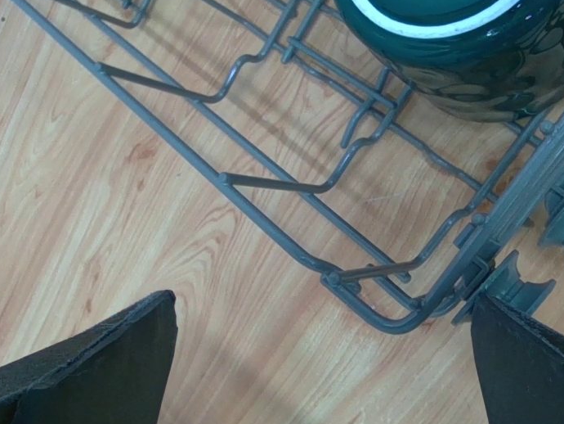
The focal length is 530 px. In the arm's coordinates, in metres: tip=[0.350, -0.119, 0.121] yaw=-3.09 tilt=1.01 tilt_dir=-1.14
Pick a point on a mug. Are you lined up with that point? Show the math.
Mug: at (472, 4)
Spot straight below the gripper: (450, 292)
Error right in the image ≈ 0.037 m
Error up in the image ≈ 0.085 m
Image right, in the arm's axes = (cos(yaw), sin(yaw)) = (cos(-3.09), sin(-3.09)) = (-0.999, -0.052)
Image up, in the arm's axes = (-sin(yaw), cos(yaw)) = (0.052, -0.999)
Move = error right * image right + error up * image up = 0.037 * (-0.999, -0.052) + 0.085 * (0.052, -0.999) = (-0.033, -0.087) m
Target = tip + move = (0.350, -0.119) + (-0.033, -0.087) = (0.317, -0.206) m
Length of the move = sqrt((-0.033)^2 + (-0.087)^2) = 0.093 m
Lined up (within 0.02 m)? 0.093 >= 0.02, so no
